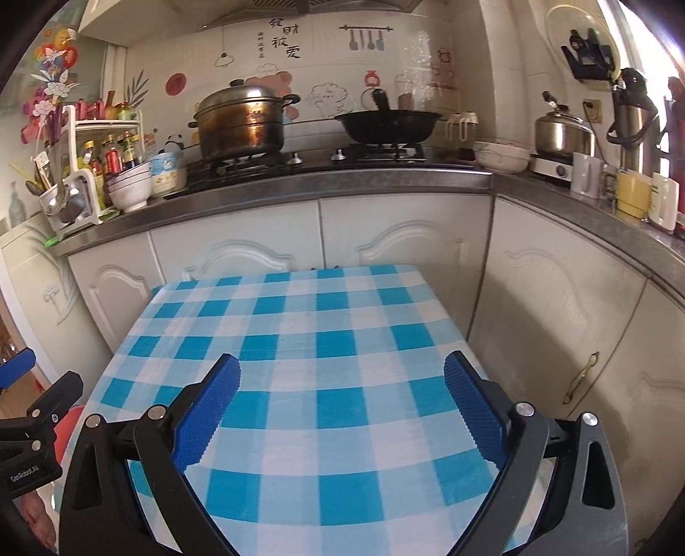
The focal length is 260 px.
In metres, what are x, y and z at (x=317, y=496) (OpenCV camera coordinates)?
(-0.025, 0.197, 0.183)

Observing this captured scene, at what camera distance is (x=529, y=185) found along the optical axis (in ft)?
1.260

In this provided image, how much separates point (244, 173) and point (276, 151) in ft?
0.437

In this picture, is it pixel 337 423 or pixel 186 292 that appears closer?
pixel 337 423

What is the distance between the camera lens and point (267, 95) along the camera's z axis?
0.542 metres

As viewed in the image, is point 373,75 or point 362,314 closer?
point 362,314

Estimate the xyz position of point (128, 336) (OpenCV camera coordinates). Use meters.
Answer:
(-0.420, 0.104, 0.375)

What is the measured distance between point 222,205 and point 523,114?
1031 mm

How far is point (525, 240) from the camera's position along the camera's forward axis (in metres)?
0.452

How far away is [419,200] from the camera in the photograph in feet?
1.751

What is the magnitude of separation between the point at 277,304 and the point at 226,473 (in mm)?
311

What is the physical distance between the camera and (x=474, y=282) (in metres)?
0.655

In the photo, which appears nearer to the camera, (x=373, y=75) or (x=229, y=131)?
(x=229, y=131)

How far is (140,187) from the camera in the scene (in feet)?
1.540

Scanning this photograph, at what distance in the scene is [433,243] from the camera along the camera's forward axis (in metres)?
0.588

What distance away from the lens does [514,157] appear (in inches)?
19.96

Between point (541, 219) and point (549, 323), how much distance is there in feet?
0.659
